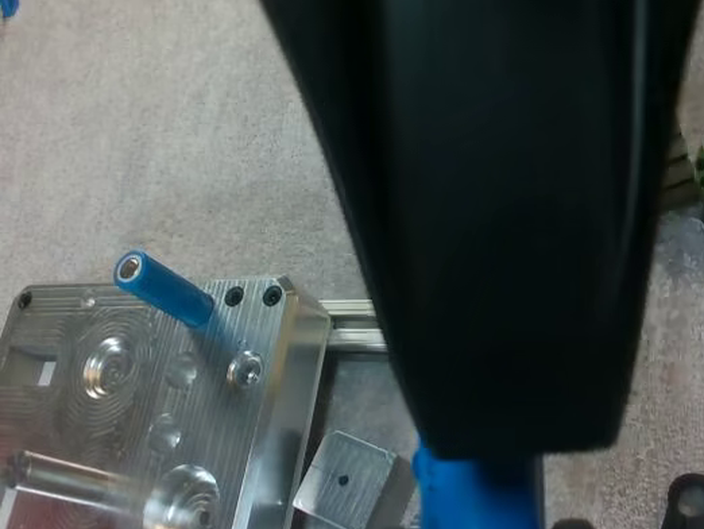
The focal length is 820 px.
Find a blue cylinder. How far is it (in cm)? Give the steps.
Position in the image: (142, 277)
Endpoints: (117, 262), (211, 314)
Size in pixels = √((211 - 117)² + (314 - 262)²) = 107 px
Actual size ≈ 4.9 cm
Distance from the camera = focal length · actual size / size in pixels = 820 · 4.9 / 107 = 37.6 cm
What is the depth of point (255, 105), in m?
0.518
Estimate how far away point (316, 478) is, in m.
0.373
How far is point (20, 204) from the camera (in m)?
0.577
